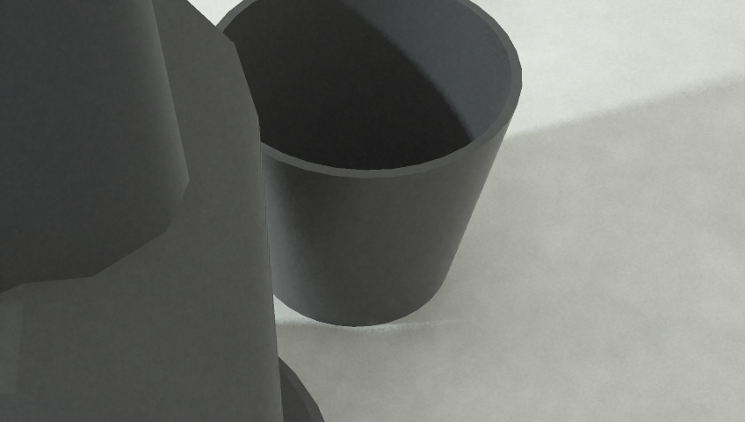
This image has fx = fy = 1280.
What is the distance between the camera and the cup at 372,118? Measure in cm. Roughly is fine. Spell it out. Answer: forty-three centimetres
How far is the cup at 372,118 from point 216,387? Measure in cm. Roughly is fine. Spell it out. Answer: twenty-two centimetres
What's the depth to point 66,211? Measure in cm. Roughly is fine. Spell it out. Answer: twenty centimetres
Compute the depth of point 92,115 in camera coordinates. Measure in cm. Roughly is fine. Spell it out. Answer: twenty centimetres
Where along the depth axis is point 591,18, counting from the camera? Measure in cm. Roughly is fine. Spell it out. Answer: fifty-two centimetres
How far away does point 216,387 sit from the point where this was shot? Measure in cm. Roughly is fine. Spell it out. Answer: twenty-two centimetres
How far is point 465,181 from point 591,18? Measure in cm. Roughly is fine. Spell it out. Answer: nineteen centimetres
